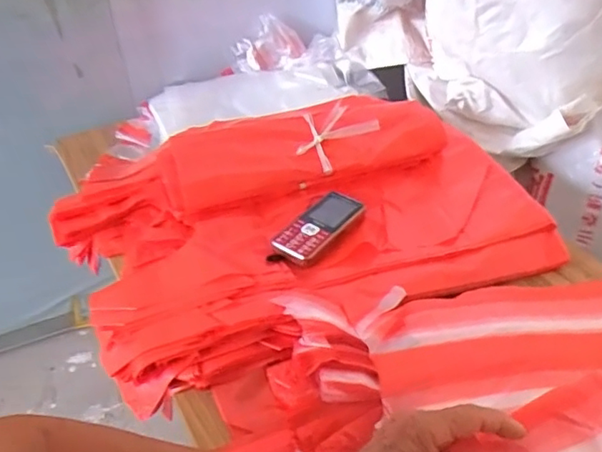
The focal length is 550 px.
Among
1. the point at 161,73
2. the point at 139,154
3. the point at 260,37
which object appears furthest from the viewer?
the point at 161,73

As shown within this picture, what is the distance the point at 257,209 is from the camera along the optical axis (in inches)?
26.71

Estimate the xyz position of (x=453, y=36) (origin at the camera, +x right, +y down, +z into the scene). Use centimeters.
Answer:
(22.4, -27.8, 80.3)

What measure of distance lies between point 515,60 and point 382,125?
0.227m

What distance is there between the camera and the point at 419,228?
2.123 feet

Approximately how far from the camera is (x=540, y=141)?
749 millimetres

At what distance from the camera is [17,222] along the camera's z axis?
1073mm

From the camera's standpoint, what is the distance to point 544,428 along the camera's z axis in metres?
0.383

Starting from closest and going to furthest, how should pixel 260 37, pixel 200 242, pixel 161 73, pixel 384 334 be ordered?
pixel 384 334, pixel 200 242, pixel 260 37, pixel 161 73

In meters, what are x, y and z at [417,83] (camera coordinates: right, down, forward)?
(0.195, -0.239, 0.919)

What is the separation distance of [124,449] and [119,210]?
16.32 inches

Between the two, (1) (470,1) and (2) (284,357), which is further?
(1) (470,1)

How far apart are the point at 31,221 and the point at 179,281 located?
638mm

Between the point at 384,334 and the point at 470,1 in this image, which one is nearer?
the point at 384,334

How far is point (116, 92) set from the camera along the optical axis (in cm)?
89.7

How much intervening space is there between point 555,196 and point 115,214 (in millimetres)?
614

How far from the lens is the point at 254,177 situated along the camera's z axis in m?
0.672

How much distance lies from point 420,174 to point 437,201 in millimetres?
53

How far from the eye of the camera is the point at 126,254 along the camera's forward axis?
0.633 metres

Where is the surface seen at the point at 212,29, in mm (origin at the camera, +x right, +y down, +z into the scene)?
(-152, -337, 942)

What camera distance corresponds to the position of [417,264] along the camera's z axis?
1.974 ft

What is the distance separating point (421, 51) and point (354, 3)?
0.464 feet

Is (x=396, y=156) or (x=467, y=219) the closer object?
(x=467, y=219)
